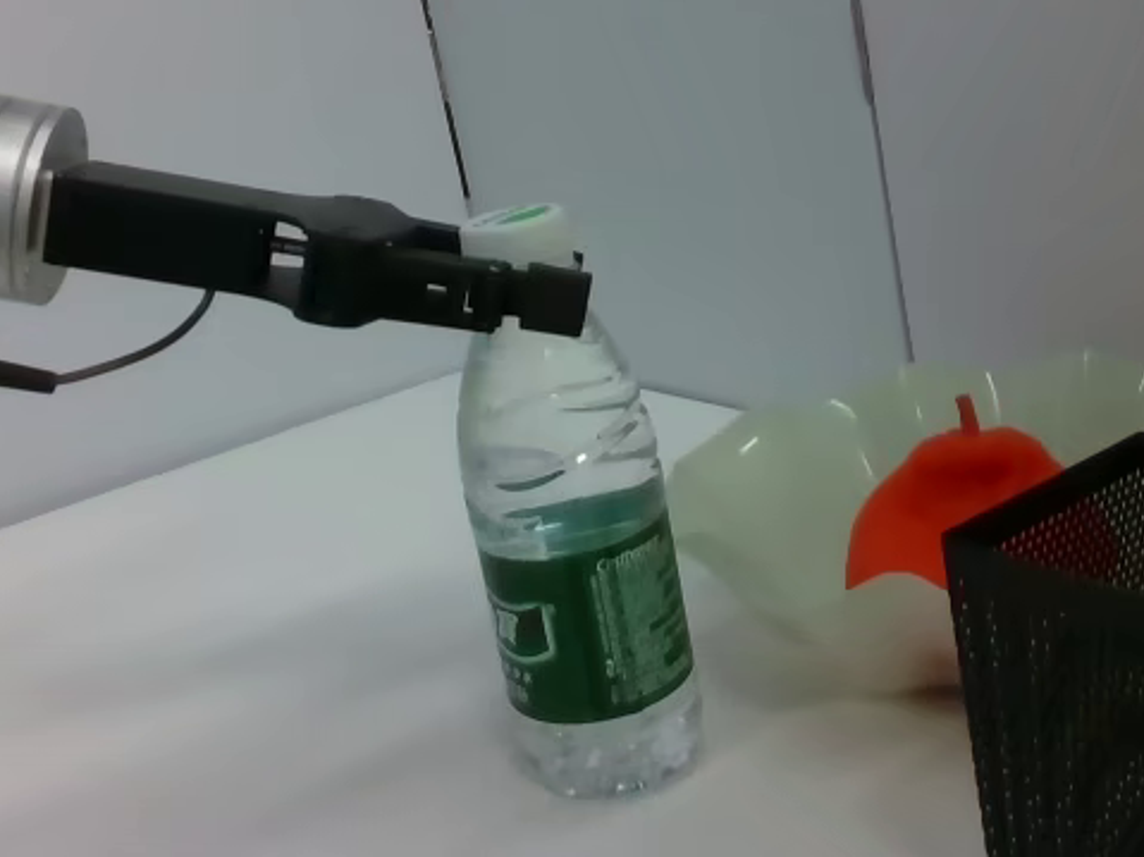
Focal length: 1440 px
Query: Guess the length of the bottle at <583, 595>.
Result: 14.3 centimetres
Query: Would the bottle at <583, 595> go between two walls 10 centimetres apart? Answer yes or no.
Result: yes
Query: distance from camera to the bottle at <583, 595>?
Result: 41.9 centimetres
